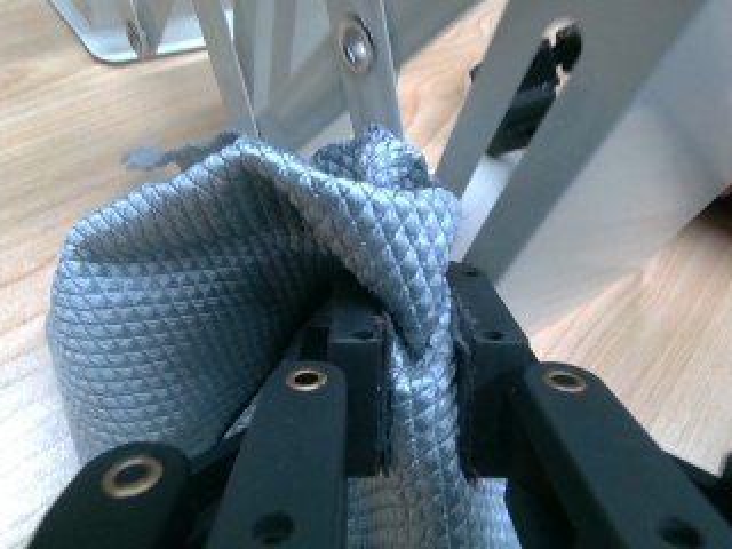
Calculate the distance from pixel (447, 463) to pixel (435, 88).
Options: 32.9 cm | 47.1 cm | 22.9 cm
22.9 cm
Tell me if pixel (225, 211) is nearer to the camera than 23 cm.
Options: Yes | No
Yes
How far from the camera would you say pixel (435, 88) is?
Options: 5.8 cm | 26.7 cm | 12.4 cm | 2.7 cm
26.7 cm
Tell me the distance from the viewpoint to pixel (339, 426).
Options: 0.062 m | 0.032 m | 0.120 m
0.062 m
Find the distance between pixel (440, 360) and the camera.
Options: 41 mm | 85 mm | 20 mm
85 mm
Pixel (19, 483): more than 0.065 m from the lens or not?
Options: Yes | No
Yes
